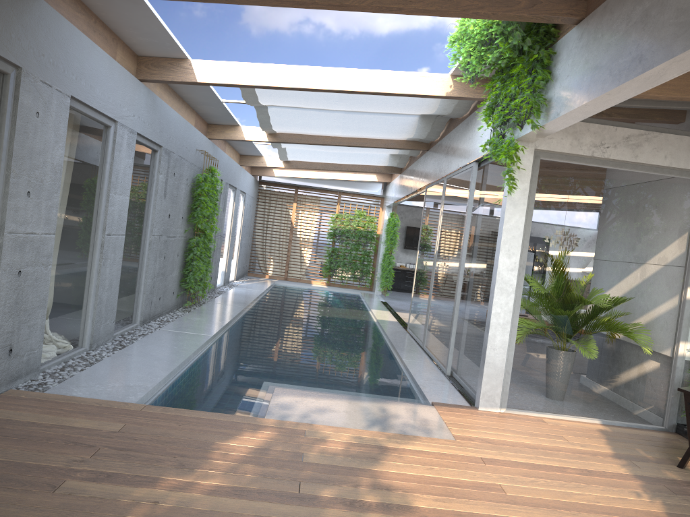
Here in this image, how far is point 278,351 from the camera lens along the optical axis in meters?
8.08

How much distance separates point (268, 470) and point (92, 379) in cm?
240

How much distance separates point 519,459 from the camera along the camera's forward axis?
4.64 metres

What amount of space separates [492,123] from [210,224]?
645cm

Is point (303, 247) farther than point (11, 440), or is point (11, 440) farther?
point (303, 247)

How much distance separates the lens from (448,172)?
9102mm

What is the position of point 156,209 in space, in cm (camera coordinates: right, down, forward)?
(-259, -67, 824)

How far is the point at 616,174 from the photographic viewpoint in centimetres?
600

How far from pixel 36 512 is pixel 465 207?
19.6 feet

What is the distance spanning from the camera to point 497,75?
6132 mm

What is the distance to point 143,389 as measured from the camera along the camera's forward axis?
5278 millimetres

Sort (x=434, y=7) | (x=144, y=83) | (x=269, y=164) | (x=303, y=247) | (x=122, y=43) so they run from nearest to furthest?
(x=434, y=7) < (x=122, y=43) < (x=144, y=83) < (x=269, y=164) < (x=303, y=247)

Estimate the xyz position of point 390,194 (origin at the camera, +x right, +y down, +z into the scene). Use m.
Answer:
(1.34, -1.87, 17.43)

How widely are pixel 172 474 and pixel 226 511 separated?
1.80 ft

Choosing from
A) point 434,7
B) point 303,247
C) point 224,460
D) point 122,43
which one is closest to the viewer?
point 224,460

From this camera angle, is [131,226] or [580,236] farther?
[131,226]

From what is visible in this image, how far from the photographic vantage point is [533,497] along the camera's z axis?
391cm

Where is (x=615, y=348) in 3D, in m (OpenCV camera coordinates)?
(2.74, 0.92, 6.07)

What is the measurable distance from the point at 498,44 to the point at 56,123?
386 centimetres

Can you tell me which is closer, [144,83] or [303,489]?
[303,489]

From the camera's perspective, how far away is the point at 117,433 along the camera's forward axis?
13.5 ft

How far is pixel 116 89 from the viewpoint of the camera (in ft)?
20.4

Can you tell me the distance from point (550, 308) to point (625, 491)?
2121 millimetres
